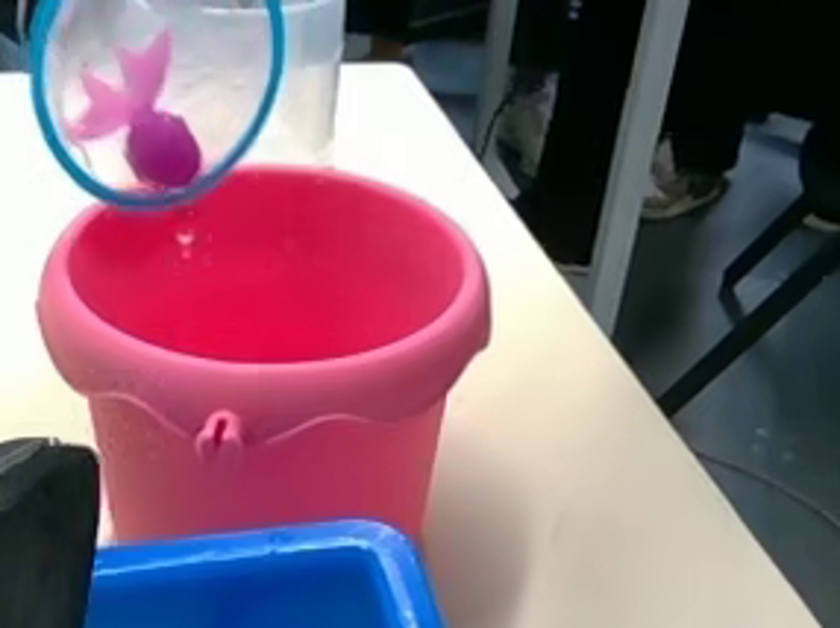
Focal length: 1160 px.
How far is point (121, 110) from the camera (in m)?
0.29
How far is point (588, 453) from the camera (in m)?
0.40
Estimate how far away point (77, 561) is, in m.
0.10
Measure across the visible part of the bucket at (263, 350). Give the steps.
Physical size: about 10.0 cm
Endpoints: (51, 353), (480, 348)
Apparent size = sqrt((480 - 51)^2 + (353 - 348)^2) = 429 px
